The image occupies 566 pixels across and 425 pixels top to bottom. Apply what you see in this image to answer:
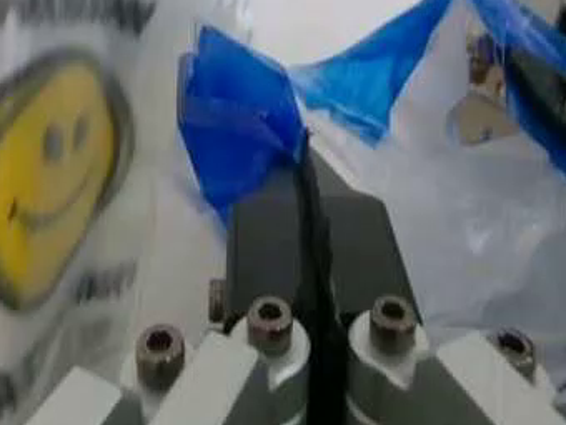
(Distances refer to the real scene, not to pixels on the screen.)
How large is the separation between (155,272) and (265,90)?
0.329 m

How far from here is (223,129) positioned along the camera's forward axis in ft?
0.496

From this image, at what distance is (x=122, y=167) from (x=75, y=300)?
80 mm

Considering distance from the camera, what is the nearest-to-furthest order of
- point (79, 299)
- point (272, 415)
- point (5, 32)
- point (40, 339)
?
point (272, 415) → point (5, 32) → point (40, 339) → point (79, 299)

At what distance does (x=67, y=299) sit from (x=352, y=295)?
320mm

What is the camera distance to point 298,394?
84mm

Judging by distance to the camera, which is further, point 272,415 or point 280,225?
point 280,225

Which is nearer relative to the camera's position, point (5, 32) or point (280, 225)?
point (280, 225)

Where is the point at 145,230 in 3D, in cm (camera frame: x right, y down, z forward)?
(-11.0, 1.1, 42.9)

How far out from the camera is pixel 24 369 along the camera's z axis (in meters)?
0.295

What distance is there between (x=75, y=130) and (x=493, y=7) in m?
0.240

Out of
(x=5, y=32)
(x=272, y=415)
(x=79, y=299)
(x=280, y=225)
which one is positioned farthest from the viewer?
(x=79, y=299)

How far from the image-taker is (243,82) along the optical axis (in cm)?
14.7

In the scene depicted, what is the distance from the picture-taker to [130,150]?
1.292 feet

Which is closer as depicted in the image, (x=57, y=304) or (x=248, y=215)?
(x=248, y=215)

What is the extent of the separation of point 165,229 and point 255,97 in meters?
0.312

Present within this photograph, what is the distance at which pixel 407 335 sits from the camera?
0.084 m

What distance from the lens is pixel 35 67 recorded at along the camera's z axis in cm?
27.0

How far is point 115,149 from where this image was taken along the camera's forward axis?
385 millimetres

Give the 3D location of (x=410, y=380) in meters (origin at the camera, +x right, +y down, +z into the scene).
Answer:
(0.018, 0.018, 0.080)

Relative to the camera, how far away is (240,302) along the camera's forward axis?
9.2 cm

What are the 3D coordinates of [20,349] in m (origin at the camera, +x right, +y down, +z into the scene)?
(-0.145, 0.057, 0.292)

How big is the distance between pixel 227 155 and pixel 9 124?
169 millimetres
